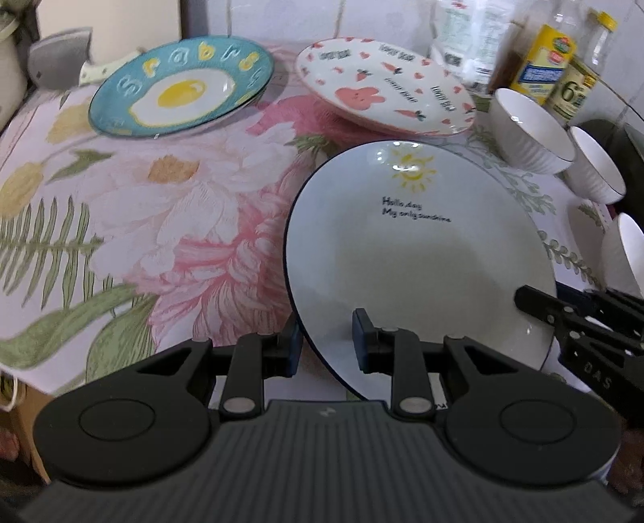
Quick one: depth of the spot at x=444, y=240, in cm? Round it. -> Its depth is about 21 cm.
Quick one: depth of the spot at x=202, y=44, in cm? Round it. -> Its depth is about 28 cm.
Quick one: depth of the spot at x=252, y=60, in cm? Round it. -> Its depth is about 28 cm.
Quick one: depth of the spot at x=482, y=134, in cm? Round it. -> Its depth is about 30 cm.
